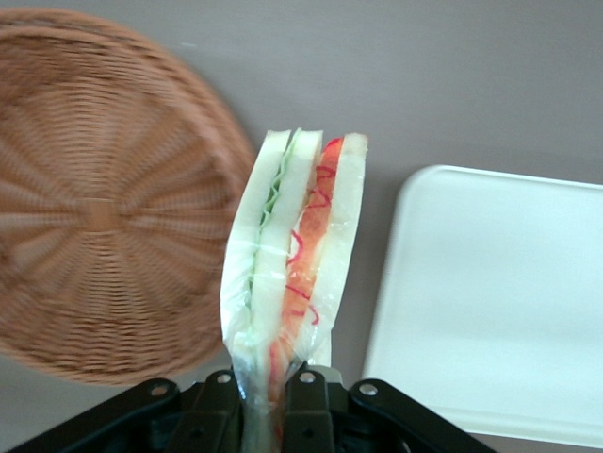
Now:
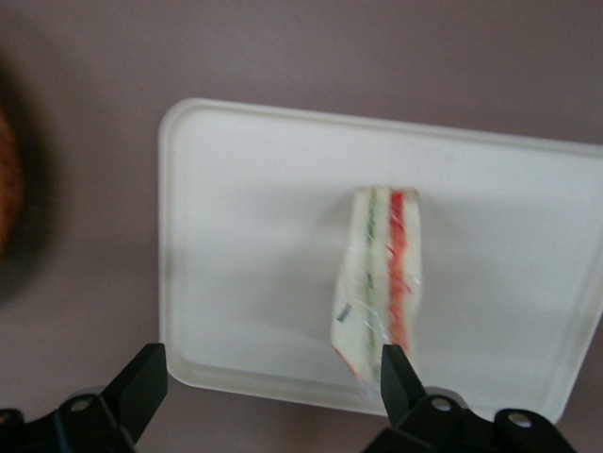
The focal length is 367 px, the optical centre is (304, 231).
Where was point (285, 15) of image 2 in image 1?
[533, 86]
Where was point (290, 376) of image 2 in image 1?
[476, 409]
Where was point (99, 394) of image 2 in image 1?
on the gripper
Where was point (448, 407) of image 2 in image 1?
on the gripper
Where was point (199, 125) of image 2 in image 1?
[431, 185]
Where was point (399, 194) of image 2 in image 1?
out of view
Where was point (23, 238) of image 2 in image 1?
hidden
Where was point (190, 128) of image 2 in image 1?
[422, 188]
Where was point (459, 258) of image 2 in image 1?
out of view
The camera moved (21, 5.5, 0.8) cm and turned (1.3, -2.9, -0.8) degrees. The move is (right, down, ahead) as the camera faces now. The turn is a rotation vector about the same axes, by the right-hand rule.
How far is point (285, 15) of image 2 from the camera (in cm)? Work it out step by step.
In image 1: (533, 86)
Lens distortion: small
With the camera's turn undone = (533, 86) rotated by (-1.3, 2.9, 0.8) degrees = (560, 94)
Parallax in x = 560 - 285 = 275 px
Pixels from centre = 560 - 304 = 256 px
Depth = (focal length * move right - pixels from centre * move ahead) / parallax = (367 * 21 - 256 * 0.8) / 275 = (7707 - 204.8) / 275 = 7502.2 / 275 = 27.3 cm
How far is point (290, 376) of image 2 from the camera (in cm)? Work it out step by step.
In image 1: (476, 409)
Lens distortion: small
With the camera's turn undone = (476, 409) rotated by (-1.3, 2.9, 0.8) degrees = (499, 427)
Parallax in x = 499 - 290 = 209 px
Pixels from centre = 499 - 304 = 195 px
Depth = (focal length * move right - pixels from centre * move ahead) / parallax = (367 * 21 - 195 * 0.8) / 209 = (7707 - 156) / 209 = 7551 / 209 = 36.1 cm
